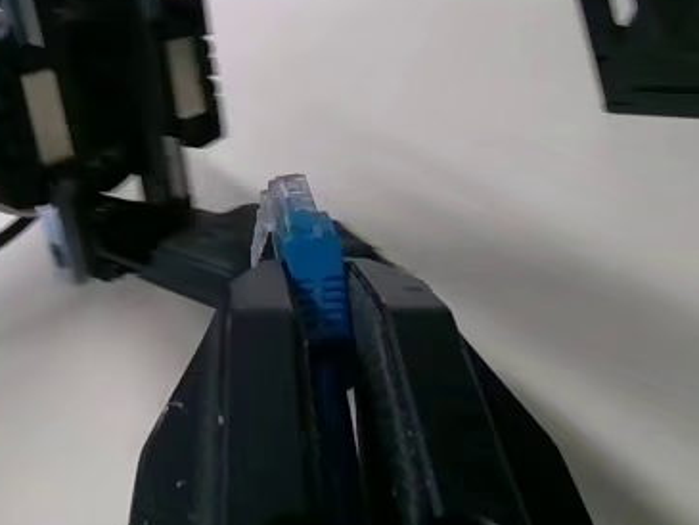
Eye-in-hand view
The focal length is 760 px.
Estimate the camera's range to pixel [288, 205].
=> 10.9 centimeters.
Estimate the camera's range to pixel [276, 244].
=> 10.4 centimeters.
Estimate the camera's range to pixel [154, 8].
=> 15.2 centimeters.
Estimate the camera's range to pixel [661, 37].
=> 22.3 centimeters.
